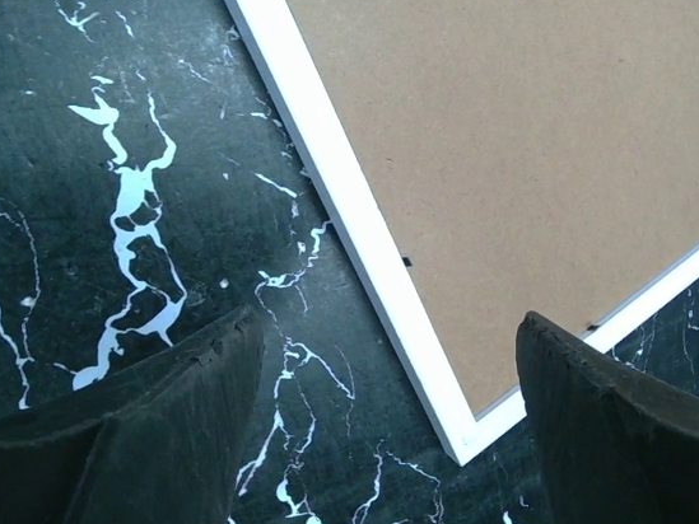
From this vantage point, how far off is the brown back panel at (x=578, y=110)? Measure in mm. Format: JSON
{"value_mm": 240}

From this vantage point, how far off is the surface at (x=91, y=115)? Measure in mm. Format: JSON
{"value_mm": 181}

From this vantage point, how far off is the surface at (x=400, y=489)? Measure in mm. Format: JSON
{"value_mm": 254}

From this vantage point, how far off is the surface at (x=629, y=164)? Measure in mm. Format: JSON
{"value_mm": 257}

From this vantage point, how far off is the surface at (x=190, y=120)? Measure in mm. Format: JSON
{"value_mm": 192}

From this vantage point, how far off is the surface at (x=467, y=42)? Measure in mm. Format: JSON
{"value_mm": 214}

